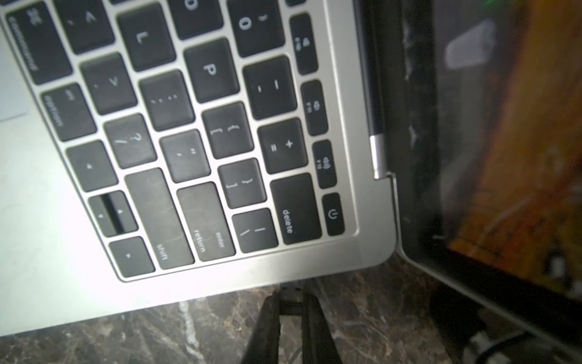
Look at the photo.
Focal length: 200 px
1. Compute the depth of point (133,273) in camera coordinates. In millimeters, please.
91 mm.
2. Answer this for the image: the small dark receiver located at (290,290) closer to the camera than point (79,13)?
No.
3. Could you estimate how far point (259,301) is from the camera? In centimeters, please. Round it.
10 cm.
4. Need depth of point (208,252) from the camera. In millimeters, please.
88 mm.
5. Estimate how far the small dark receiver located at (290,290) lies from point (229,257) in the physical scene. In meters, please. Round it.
0.03 m.
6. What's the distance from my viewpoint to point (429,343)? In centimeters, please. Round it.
11 cm.
